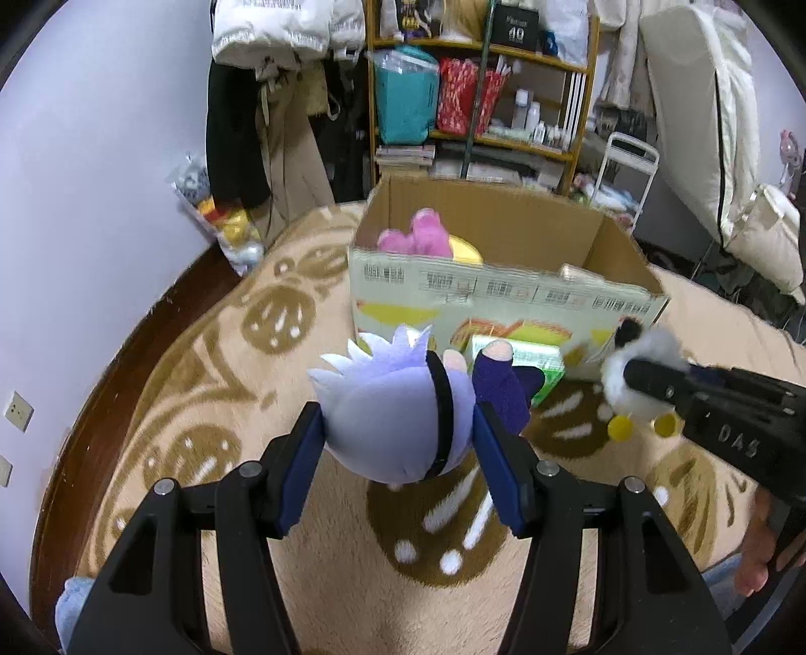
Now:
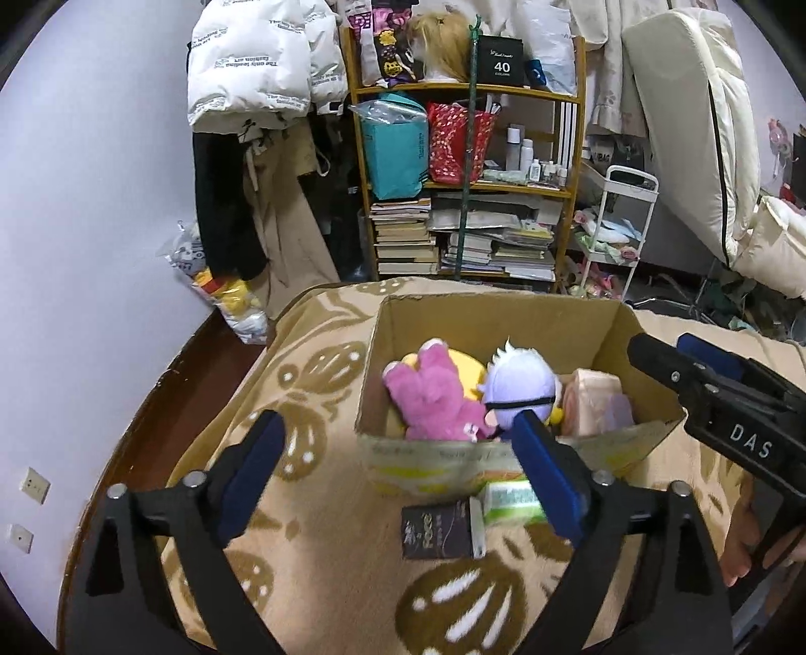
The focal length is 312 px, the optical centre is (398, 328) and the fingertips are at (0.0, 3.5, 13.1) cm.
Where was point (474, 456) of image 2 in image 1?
[462, 289]
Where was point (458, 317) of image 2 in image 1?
[453, 203]
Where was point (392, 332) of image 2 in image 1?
[389, 206]
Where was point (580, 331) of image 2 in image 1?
[569, 233]
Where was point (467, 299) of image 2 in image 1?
[462, 186]
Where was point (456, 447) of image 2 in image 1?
[443, 266]
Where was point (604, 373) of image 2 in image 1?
[590, 272]
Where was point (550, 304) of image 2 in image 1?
[542, 201]
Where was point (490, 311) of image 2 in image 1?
[485, 202]
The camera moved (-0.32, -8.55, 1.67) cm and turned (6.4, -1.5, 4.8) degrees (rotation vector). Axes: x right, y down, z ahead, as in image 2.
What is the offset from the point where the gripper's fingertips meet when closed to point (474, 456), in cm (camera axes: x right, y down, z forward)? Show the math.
Same point in image 1: (462, 289)
Lens distortion: too large to triangulate
Estimated depth ~ 17.3 cm
Right of the camera ~ 4.6 cm
Down from the camera ~ 7.7 cm
Offset = (right, down, depth) - fingertips = (4.6, 7.7, 17.3) - (0.0, 3.5, 13.1) = (4.6, 4.2, 4.2) cm
Between the fingers? no
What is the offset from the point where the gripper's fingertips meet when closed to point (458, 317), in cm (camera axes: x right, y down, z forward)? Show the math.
Same point in image 1: (453, 203)
Lens distortion: too large to triangulate
Estimated depth ~ 27.9 cm
Right of the camera = (x - centre x) * depth / focal length = (458 - 398) * 27.9 / 312 = 5.4 cm
Down from the camera = (y - centre y) * depth / focal length = (317 - 328) * 27.9 / 312 = -1.0 cm
Offset = (right, down, depth) - fingertips = (5.4, -1.0, 27.9) - (0.0, 3.5, 13.1) = (5.4, -4.5, 14.8) cm
Between the fingers? no
